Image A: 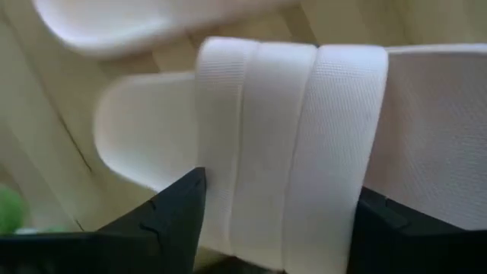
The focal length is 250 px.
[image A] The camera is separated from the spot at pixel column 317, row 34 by 8.3 inches.
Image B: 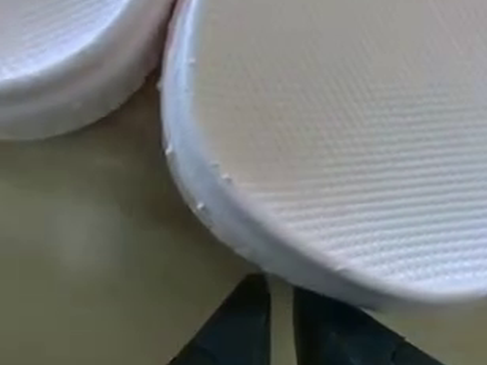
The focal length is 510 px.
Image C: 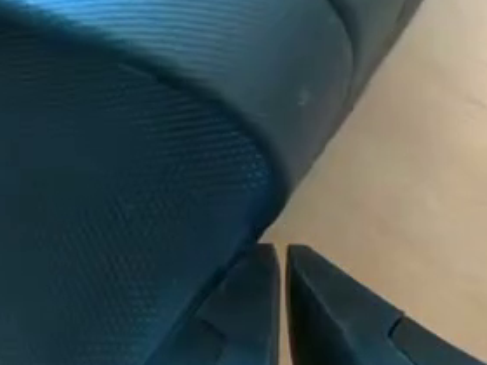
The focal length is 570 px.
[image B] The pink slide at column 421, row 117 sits 3.3 inches from the camera.
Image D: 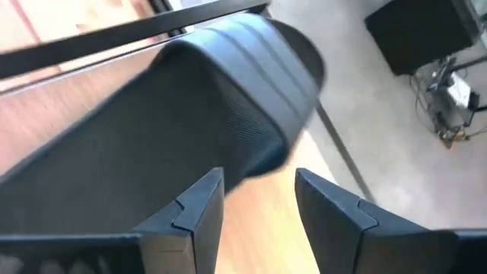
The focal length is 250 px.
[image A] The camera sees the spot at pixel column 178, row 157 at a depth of 8.3 inches.
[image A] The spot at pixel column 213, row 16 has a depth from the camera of 8.0 inches.
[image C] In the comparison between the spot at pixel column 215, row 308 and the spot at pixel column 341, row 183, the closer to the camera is the spot at pixel column 215, row 308.
